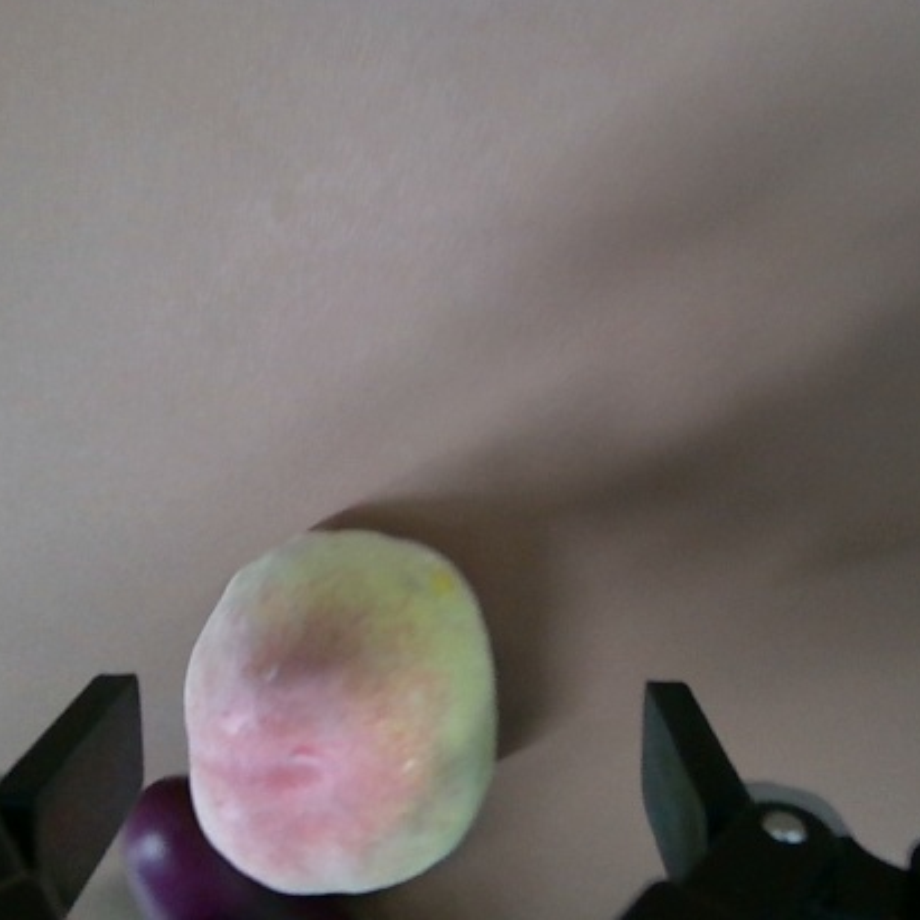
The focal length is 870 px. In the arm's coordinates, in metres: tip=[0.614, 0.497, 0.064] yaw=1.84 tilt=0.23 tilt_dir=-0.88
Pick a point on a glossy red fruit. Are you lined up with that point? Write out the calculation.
Glossy red fruit: at (184, 880)
Spot straight below the gripper: (411, 673)
Gap right in the picture ≈ -0.061 m
Gap up in the picture ≈ -0.068 m
Picture right, in the arm's axes = (cos(yaw), sin(yaw)) = (cos(1.84), sin(1.84)) = (-0.266, 0.964)
Picture up, in the arm's axes = (-sin(yaw), cos(yaw)) = (-0.964, -0.266)
Move = gap right * picture right + gap up * picture up = -0.061 * (-0.266, 0.964) + (-0.068) * (-0.964, -0.266) = (0.082, -0.041) m
Goal = tip + move = (0.614, 0.497) + (0.082, -0.041) = (0.696, 0.456) m
Distance to move = sqrt(0.082^2 + (-0.041)^2) = 0.092 m
Lined up (within 0.02 m)? 0.092 >= 0.02, so no
